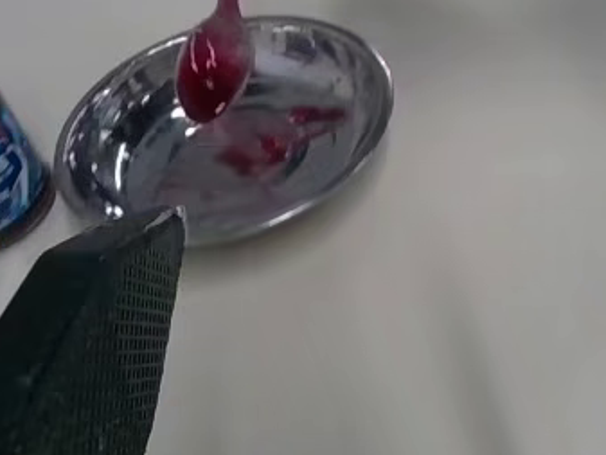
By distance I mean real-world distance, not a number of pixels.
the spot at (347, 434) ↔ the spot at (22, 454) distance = 16 centimetres.
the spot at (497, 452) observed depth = 20 centimetres.
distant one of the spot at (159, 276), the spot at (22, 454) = The spot at (159, 276).
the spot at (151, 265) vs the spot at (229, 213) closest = The spot at (151, 265).
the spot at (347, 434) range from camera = 21 centimetres.
